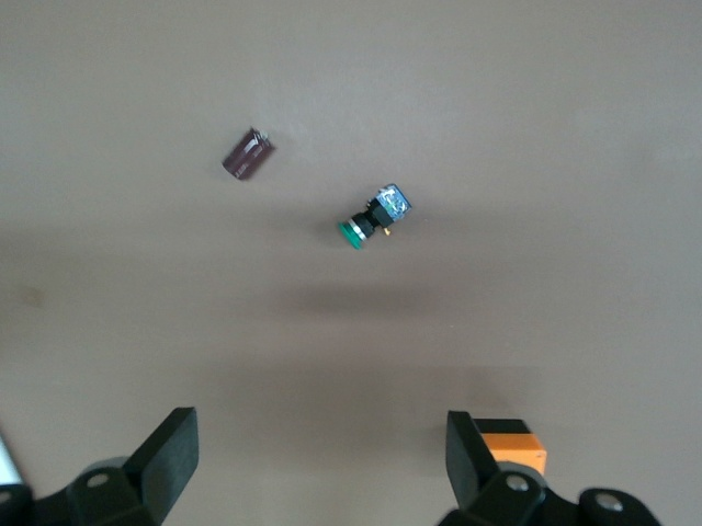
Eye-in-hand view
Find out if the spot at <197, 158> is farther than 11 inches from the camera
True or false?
True

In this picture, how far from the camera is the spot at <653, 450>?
22.2 inches

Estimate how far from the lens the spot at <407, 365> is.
20.9 inches

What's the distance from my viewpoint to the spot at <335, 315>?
20.2 inches

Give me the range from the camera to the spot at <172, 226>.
19.1 inches

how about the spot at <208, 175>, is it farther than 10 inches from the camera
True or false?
True

